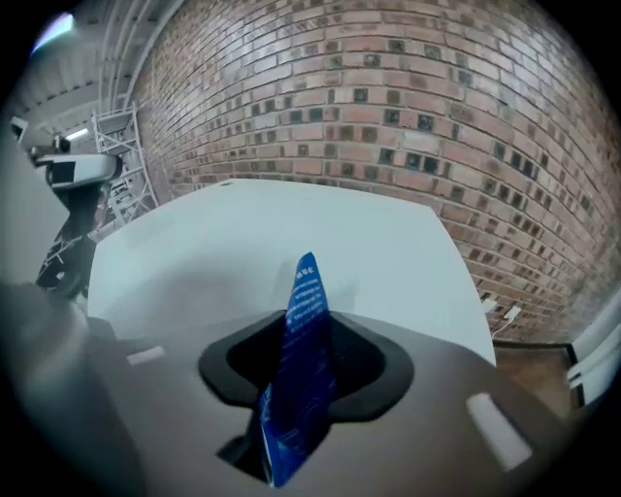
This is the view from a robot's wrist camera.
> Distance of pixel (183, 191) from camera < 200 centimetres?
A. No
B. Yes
B
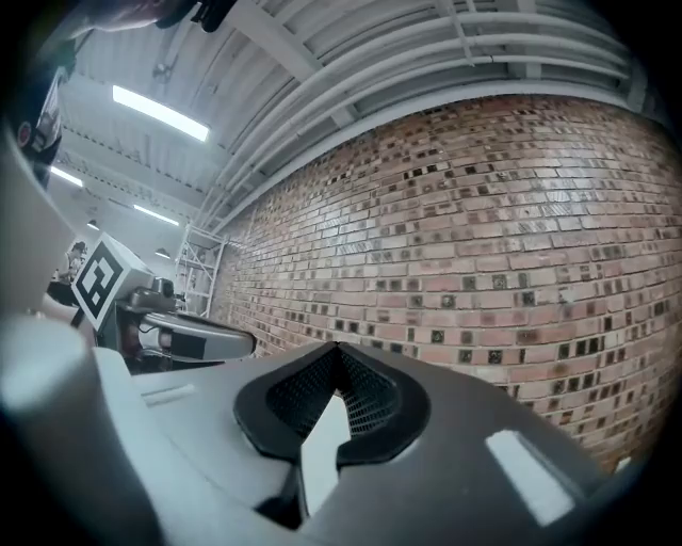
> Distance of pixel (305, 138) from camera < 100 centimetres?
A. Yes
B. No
B
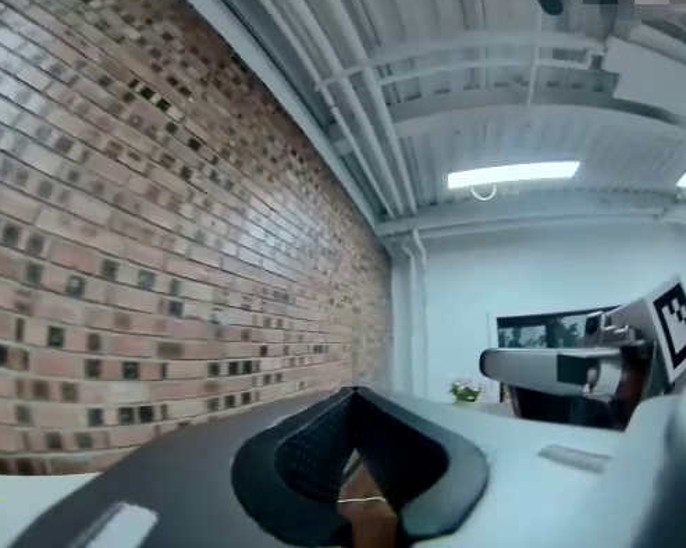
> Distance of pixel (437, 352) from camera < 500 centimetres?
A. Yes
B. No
A
